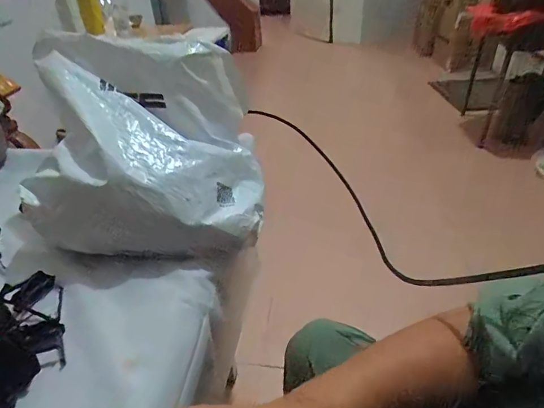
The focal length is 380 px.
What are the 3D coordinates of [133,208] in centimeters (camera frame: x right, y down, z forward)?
(-15.5, 0.5, 42.3)

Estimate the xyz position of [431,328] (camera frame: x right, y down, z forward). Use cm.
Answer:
(13.5, 10.5, 32.0)

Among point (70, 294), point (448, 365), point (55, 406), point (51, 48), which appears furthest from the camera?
point (51, 48)

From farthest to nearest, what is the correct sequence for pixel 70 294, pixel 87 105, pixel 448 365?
pixel 87 105
pixel 70 294
pixel 448 365

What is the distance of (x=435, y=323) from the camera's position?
32.3cm

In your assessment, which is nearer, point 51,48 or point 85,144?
point 85,144

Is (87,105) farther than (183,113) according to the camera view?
No

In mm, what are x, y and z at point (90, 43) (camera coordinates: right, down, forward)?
(-240, -211, 499)

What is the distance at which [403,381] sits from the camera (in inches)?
11.06

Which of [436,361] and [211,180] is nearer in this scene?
[436,361]

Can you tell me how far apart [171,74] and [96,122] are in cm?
11.6

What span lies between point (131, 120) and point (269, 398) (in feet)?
2.56

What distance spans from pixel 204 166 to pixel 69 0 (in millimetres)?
1907

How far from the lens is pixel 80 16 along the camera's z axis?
1918 millimetres

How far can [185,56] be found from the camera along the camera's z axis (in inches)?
20.13

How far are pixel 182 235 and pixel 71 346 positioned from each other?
0.15m

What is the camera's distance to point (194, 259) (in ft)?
1.47

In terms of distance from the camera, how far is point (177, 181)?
0.44 m

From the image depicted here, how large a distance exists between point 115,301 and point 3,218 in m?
0.27

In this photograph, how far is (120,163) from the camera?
422mm

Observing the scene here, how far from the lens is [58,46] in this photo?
504 mm

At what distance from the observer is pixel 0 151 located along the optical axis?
613 millimetres

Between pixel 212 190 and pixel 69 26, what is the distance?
1950 mm
